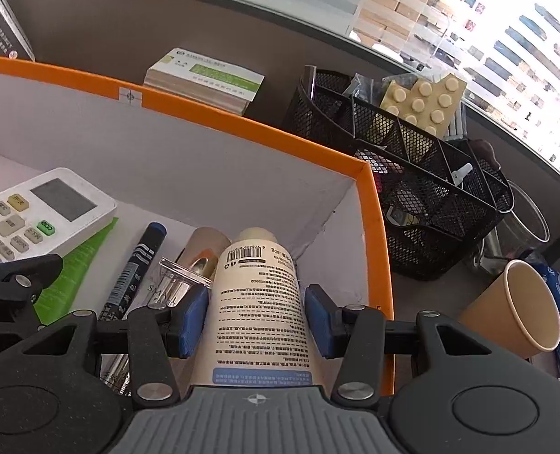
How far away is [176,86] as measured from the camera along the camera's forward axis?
0.25 m

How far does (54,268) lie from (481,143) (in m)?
0.34

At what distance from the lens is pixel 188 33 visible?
26.7 centimetres

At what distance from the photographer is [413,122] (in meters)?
0.28

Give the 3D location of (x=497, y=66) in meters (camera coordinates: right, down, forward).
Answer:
(0.208, -0.146, 0.247)

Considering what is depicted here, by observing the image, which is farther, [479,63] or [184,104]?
[479,63]

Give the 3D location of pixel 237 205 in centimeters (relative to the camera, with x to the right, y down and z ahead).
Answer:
(-2.7, -1.4, 21.7)

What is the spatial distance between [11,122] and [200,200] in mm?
157

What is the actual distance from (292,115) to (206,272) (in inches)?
5.46

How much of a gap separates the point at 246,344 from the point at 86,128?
167mm

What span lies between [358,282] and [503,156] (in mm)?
269

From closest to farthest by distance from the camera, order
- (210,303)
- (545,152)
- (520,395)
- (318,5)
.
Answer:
(520,395), (210,303), (318,5), (545,152)

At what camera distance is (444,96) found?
26.4 centimetres

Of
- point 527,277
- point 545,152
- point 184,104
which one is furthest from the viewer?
point 545,152

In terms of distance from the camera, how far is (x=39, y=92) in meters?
0.16

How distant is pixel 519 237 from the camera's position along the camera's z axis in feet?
0.92

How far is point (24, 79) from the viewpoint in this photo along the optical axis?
0.513 feet

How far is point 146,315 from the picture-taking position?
0.09 metres

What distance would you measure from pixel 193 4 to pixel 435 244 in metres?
0.29

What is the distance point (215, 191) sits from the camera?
0.21 m

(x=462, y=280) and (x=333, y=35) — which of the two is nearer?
(x=333, y=35)

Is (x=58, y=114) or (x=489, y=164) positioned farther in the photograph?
(x=489, y=164)

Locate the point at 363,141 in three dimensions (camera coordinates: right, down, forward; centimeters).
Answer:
(5.3, -5.3, 20.6)
